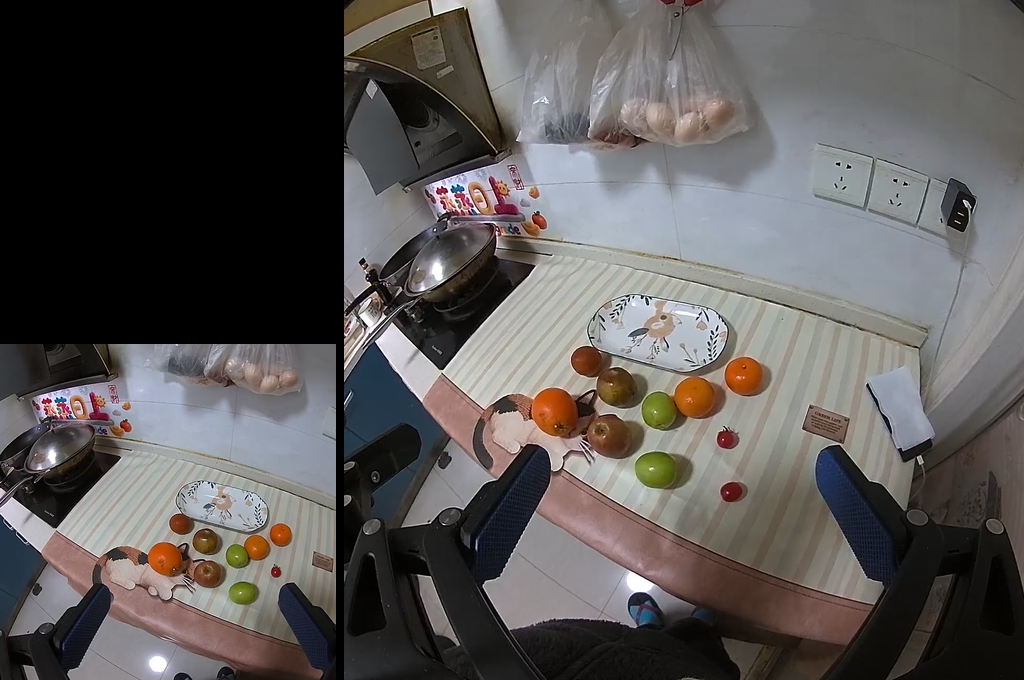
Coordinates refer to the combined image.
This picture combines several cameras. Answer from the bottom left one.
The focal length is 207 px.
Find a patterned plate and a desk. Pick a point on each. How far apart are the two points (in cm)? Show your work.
Patterned plate: at (221, 506), depth ≈ 62.6 cm
Desk: at (131, 498), depth ≈ 66.5 cm
Difference across the image ≈ 29.7 cm
Depth difference = 66.5 − 62.6 = 3.9 cm
Total distance = √(difference across the image² + depth difference²) = √(29.7² + 3.9²) = 30.0 cm
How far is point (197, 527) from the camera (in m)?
0.59
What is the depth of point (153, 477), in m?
0.72
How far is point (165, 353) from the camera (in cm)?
35.3
